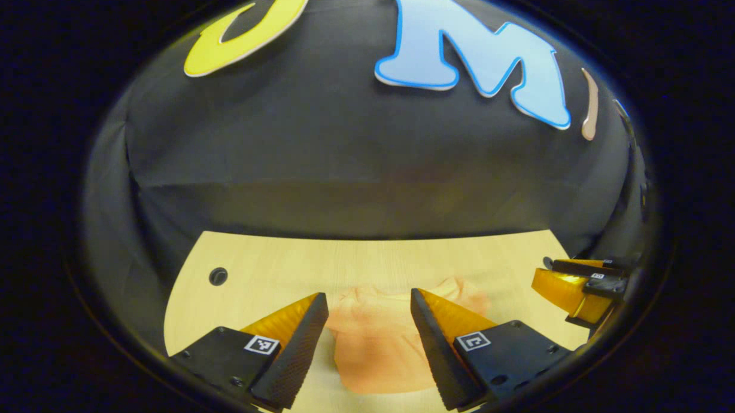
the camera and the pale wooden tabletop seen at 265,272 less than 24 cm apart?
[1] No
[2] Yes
1
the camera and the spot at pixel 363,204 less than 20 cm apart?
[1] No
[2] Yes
1
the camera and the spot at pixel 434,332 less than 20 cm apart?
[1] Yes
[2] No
1
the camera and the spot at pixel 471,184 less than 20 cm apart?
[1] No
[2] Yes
1
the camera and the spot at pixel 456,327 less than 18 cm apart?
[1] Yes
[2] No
1
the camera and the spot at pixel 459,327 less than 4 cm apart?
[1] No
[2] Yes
1
